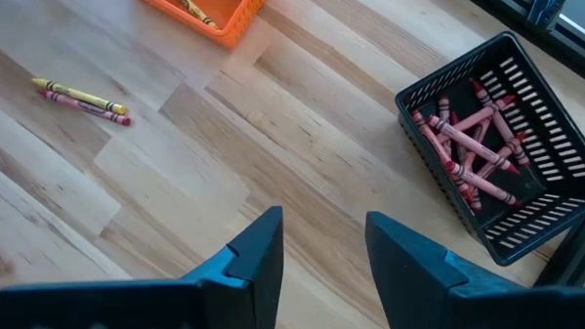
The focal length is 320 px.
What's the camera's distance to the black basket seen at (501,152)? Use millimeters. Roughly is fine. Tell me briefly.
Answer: Somewhere near 273 mm.
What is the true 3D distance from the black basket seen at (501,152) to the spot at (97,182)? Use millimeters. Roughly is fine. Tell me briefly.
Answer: Just about 369 mm.
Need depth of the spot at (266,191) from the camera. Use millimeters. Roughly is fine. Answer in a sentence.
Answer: The depth is 294 mm.
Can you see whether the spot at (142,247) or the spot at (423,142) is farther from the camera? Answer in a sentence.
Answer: I'd go with the spot at (142,247).
